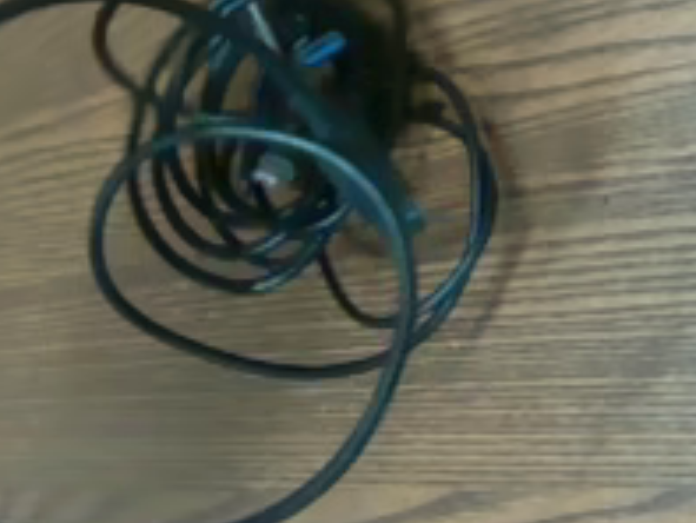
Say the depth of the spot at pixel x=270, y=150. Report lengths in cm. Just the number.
37.2
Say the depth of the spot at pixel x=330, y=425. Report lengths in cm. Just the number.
40.8
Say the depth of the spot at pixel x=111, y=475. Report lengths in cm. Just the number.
49.2
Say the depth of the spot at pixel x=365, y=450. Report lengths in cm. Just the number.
39.9
